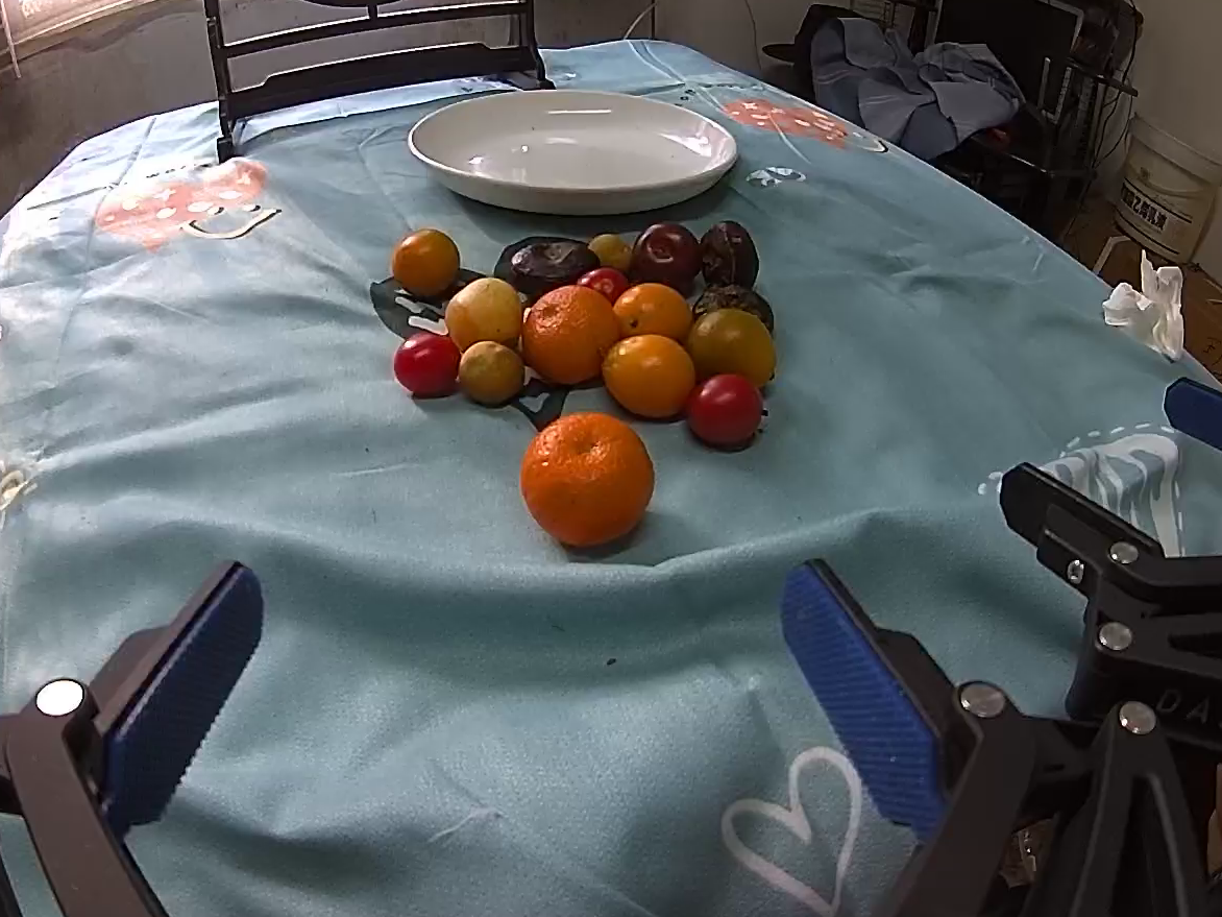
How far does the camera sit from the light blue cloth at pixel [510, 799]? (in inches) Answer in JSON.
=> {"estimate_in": 5.4}
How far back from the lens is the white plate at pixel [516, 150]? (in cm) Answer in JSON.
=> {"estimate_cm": 52.4}
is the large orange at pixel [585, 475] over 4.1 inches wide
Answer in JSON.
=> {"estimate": false}
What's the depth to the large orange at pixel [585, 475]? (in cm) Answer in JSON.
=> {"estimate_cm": 20.7}
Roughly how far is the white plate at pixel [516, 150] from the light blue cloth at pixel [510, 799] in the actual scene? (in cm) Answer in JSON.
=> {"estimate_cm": 49.1}
